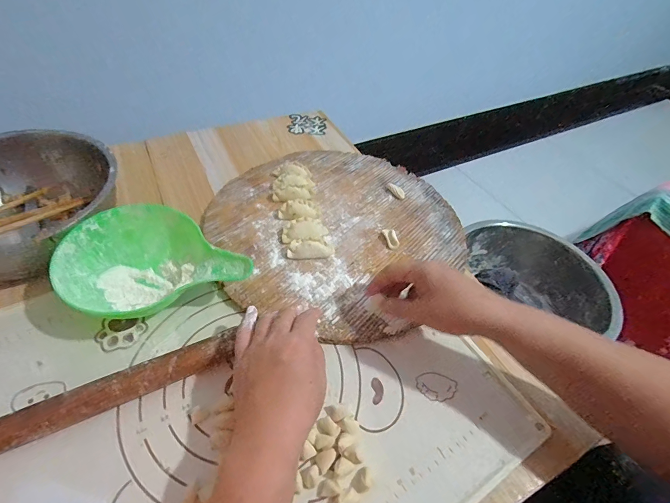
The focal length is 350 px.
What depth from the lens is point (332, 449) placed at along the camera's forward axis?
12.35 inches

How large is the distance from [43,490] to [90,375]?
94mm

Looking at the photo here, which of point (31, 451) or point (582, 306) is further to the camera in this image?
point (582, 306)

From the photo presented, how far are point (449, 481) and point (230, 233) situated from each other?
1.204ft

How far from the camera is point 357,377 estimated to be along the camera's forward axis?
1.203ft

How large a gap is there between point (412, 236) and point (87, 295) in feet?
1.315

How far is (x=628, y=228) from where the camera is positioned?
28.11 inches

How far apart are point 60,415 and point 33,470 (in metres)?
0.046

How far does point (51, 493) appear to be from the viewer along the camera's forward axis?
28.5cm

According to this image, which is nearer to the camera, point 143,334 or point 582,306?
point 143,334

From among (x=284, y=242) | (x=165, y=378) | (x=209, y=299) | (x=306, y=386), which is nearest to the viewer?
(x=306, y=386)

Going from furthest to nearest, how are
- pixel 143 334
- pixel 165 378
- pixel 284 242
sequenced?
1. pixel 284 242
2. pixel 143 334
3. pixel 165 378

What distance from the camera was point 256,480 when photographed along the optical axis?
24.1cm

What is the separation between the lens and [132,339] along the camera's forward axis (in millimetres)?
372

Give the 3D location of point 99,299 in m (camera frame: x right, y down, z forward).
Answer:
(-0.260, 0.053, 0.386)

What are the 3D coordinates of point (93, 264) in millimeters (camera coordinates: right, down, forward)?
(-278, 15, 402)

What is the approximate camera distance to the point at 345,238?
479 mm

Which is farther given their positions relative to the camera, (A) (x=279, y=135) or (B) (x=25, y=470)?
(A) (x=279, y=135)

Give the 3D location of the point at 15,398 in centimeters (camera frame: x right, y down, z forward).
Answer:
(-29.4, 13.5, 32.2)

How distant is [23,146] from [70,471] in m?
0.407

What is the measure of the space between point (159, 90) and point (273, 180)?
667 millimetres

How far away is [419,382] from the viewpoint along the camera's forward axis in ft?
1.208

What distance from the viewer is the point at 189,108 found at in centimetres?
101.3
